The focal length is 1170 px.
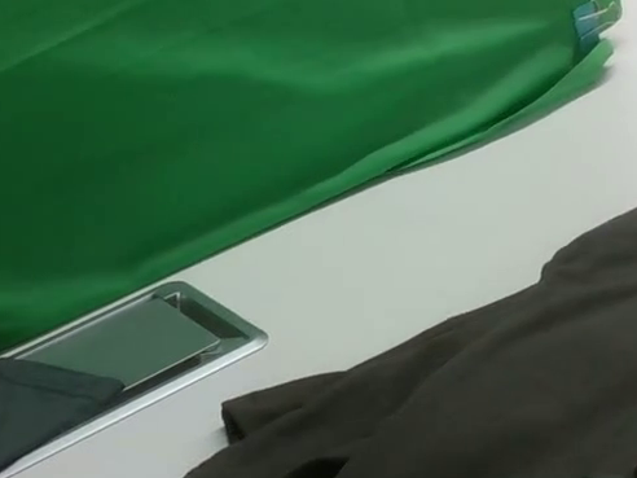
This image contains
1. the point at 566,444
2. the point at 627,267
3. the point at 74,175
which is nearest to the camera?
the point at 566,444

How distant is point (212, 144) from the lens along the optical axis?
0.759 meters

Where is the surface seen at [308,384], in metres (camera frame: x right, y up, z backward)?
(-0.005, -0.073, -0.588)

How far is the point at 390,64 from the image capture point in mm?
821

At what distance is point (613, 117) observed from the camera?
0.850 m

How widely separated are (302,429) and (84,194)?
9.76 inches

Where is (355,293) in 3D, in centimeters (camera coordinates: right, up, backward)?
(2.2, -3.2, -69.1)

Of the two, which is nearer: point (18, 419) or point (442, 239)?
point (18, 419)

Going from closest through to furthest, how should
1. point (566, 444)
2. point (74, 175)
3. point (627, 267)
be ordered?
point (566, 444)
point (627, 267)
point (74, 175)

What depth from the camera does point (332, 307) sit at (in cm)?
68.0

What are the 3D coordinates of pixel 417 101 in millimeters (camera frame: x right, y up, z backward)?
(70, 98, -843)

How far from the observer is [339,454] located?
1.621ft

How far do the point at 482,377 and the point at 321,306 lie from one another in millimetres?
186

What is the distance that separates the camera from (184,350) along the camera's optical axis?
0.667m

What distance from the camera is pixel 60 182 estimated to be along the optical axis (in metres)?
0.706

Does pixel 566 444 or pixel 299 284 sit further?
pixel 299 284

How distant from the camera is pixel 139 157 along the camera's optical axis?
732 mm

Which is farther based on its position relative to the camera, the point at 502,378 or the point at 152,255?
the point at 152,255

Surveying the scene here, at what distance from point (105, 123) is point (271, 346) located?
0.585 ft

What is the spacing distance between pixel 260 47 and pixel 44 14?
0.150 meters

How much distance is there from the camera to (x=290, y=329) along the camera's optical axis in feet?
2.190

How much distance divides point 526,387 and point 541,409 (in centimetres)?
1.7

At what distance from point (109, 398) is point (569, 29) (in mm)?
479
